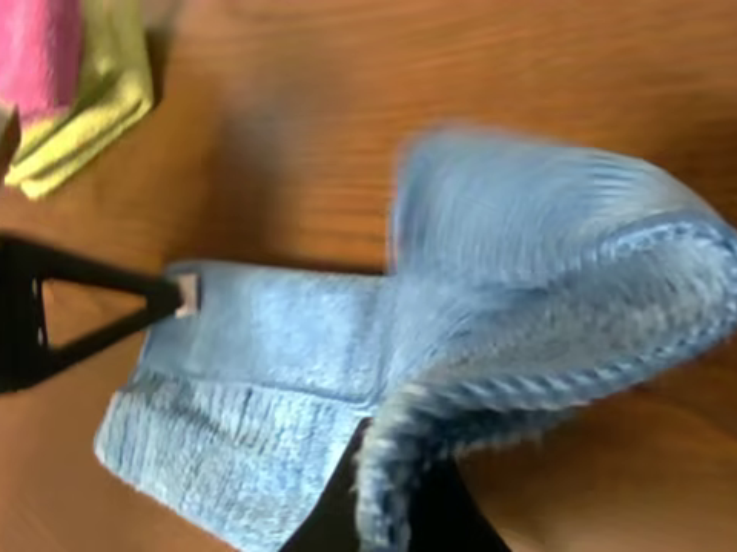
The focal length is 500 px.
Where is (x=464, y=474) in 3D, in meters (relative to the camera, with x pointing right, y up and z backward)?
(0.034, -0.071, -0.177)

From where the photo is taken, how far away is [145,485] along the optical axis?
0.824 ft

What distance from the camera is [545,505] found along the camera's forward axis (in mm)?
158

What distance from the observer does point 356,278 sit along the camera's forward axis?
22.0 cm

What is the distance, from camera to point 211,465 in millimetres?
232

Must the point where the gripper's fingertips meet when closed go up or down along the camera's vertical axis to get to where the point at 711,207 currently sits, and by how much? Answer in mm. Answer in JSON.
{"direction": "up", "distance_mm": 57}

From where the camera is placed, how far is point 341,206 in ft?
0.816

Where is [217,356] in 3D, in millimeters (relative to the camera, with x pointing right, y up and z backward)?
(-75, -40, -250)

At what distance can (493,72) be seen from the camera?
0.721 ft

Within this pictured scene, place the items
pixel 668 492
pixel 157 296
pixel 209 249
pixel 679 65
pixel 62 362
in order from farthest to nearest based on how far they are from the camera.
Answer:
pixel 209 249
pixel 157 296
pixel 62 362
pixel 679 65
pixel 668 492

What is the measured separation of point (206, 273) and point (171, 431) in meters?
0.082

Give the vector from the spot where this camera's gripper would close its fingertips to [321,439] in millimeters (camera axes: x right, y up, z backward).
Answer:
(-24, -33, -111)

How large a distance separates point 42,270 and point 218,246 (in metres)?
0.095

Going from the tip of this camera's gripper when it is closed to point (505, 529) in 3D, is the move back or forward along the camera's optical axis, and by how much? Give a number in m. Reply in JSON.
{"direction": "forward", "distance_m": 0.068}

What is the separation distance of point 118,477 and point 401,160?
9.30 inches

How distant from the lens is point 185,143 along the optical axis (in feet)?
1.163

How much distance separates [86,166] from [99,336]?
0.887ft

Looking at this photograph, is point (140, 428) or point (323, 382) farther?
point (140, 428)

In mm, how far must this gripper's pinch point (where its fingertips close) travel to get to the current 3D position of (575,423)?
92

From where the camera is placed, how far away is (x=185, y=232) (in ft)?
1.054

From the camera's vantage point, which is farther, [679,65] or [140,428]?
[140,428]

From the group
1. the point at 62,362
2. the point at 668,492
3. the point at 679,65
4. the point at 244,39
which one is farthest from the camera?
the point at 244,39

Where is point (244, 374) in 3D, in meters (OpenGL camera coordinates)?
(-0.058, -0.047, -0.238)

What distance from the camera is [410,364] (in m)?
0.187

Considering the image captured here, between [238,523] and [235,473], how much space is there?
0.068ft

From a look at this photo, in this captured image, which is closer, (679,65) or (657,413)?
(657,413)

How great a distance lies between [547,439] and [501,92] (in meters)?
0.144
